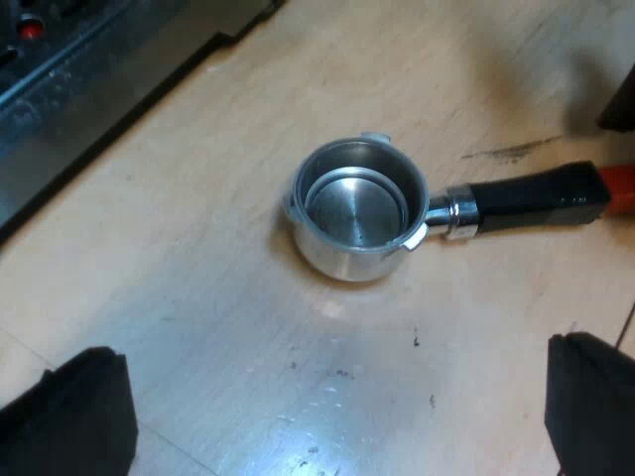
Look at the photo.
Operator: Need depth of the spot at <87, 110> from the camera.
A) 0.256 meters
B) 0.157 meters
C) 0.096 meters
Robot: A) 0.256 meters
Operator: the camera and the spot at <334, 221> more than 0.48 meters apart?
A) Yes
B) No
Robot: B) No
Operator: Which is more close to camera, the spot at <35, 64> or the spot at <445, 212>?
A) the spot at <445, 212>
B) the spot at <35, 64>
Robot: B) the spot at <35, 64>
